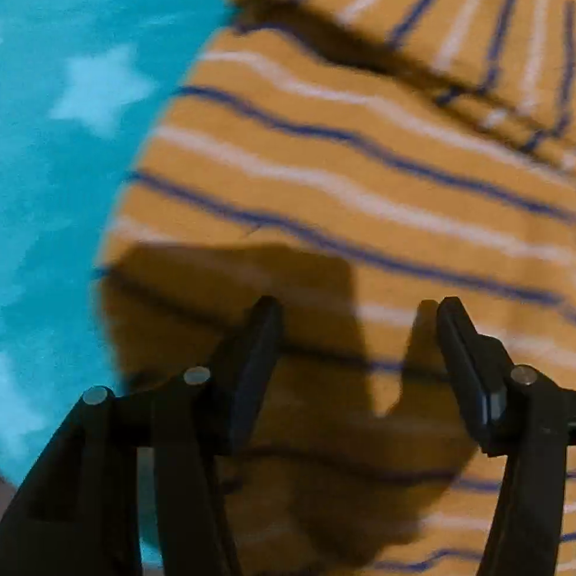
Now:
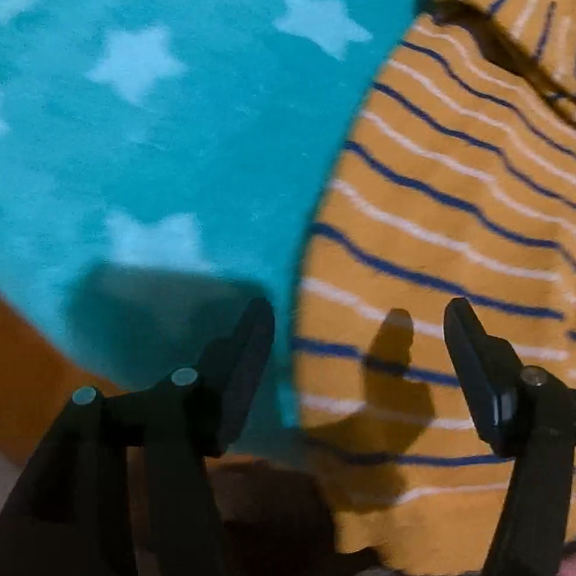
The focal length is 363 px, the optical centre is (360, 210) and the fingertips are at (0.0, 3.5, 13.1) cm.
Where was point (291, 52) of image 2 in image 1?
[63, 145]
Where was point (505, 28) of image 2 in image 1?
[330, 13]
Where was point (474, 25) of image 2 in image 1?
[294, 18]
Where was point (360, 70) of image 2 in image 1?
[131, 147]
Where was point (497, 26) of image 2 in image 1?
[318, 13]
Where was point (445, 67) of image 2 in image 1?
[235, 106]
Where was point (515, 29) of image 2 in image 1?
[350, 9]
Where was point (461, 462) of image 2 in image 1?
out of view
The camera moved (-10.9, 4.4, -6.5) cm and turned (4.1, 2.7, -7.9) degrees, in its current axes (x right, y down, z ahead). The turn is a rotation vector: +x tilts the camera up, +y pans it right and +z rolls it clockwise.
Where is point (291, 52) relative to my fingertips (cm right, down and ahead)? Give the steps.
Match in image 1: (63, 145)
Lens distortion: too large to triangulate
Depth ≈ 17.2 cm
Right of the camera ≈ -3.5 cm
Down from the camera ≈ -8.1 cm
Offset = (right, down, depth) − fingertips = (-3.5, -8.1, 17.2) − (0.0, 3.5, 13.1) = (-3.5, -11.6, 4.1) cm
Between the fingers? no
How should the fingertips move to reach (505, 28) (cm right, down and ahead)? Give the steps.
Match in image 1: (330, 13)
Lens distortion: too large to triangulate
Depth ≈ 21.3 cm
Right of the camera ≈ 10.0 cm
Down from the camera ≈ -12.5 cm
Offset = (right, down, depth) − fingertips = (10.0, -12.5, 21.3) − (0.0, 3.5, 13.1) = (10.0, -16.0, 8.2) cm
Between the fingers? no
